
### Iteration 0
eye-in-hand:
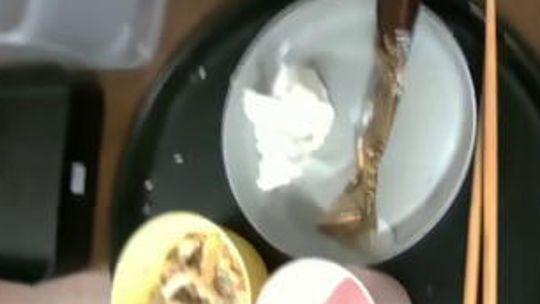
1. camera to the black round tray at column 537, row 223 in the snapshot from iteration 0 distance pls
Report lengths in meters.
Estimated at 0.323 meters.

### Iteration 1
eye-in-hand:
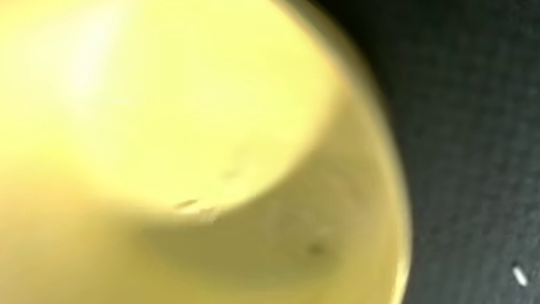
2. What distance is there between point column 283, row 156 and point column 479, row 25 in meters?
I'd say 0.062 meters.
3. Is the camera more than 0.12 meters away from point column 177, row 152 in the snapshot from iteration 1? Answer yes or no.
Yes
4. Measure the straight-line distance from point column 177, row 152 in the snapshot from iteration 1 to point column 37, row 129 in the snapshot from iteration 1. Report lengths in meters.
Best guess: 0.036 meters.
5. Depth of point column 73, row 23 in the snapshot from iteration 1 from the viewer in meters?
Maybe 0.151 meters.
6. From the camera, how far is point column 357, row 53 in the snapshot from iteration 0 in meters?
The depth is 0.404 meters.
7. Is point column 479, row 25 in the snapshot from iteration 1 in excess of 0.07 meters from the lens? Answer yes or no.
Yes
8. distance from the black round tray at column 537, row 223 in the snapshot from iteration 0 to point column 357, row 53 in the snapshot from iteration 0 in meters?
I get 0.170 meters.
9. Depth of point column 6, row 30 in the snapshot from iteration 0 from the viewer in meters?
Around 0.623 meters.
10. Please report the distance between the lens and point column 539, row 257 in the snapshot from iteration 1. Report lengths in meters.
It's about 0.146 meters away.
